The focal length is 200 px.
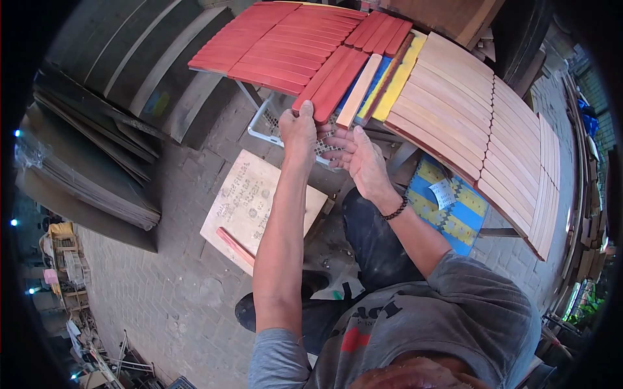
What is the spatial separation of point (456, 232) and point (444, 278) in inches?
19.08

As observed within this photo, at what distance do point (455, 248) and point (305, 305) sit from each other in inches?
24.30

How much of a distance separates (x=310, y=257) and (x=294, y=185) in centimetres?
67.5

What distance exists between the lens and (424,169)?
66.8 centimetres

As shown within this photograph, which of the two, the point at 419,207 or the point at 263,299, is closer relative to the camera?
the point at 263,299

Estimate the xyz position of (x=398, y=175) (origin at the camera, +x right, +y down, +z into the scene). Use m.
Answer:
(0.311, -0.079, 0.719)

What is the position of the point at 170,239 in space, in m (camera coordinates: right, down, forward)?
(-0.945, 0.286, 1.012)

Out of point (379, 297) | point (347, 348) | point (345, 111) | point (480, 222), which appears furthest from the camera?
point (480, 222)

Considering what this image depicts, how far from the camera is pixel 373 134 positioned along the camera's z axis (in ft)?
2.625

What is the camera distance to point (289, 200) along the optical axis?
0.299 m

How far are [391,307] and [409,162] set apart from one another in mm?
610

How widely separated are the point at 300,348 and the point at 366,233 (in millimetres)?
287

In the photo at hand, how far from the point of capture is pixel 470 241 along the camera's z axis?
0.625 m

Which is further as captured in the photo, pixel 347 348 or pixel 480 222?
pixel 480 222

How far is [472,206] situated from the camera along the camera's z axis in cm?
62.6

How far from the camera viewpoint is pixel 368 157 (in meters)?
0.323

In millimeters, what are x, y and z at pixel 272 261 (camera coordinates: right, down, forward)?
(-67, 99, 282)

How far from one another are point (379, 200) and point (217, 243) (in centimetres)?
52.1

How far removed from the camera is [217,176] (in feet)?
3.269

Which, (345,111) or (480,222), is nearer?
(345,111)

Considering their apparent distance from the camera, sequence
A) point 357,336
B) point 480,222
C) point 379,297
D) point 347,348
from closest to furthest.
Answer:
point 347,348 → point 357,336 → point 379,297 → point 480,222

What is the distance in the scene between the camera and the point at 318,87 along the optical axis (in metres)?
0.360

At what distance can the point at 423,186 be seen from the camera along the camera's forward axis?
66.9 centimetres
